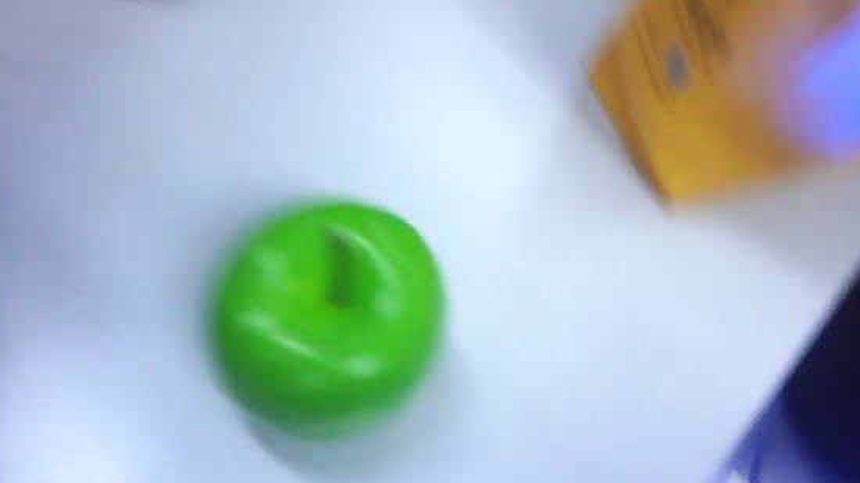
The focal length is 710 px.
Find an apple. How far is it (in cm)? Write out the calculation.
Pixel: (330, 319)
Endpoints: (219, 363), (438, 267)
Span in pixels = √((438 − 219)² + (363 − 267)²) = 239 px
True span ≈ 7.6 cm
Distance from the camera = focal length × true span / span in pixels = 710 × 7.6 / 239 = 22.6 cm
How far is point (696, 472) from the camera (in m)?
0.276
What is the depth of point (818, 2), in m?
0.244
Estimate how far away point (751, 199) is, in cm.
35.3
